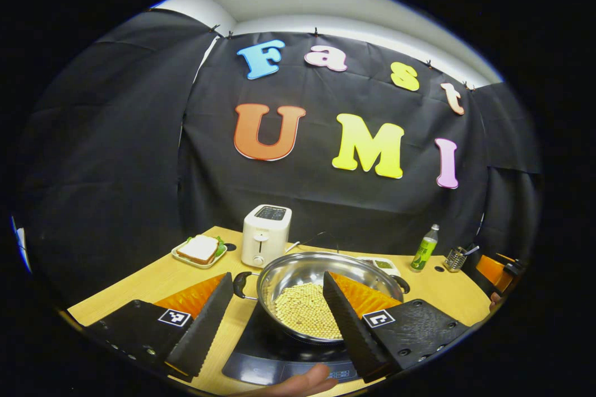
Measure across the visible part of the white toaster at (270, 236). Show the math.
Real size ≈ 12.1 cm
Edges: (242, 233), (287, 239)
Size in the image = √((287 - 242)² + (239 - 233)²) = 45 px
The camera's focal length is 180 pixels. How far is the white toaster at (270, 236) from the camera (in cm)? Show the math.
Distance = focal length × real size / size in the image = 180 × 12.1 / 45 = 48.4 cm
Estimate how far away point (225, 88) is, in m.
0.712
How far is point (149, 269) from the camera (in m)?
0.350
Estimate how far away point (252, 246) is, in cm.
46.5
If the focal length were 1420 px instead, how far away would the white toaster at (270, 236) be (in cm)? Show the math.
Distance = focal length × real size / size in the image = 1420 × 12.1 / 45 = 381.8 cm
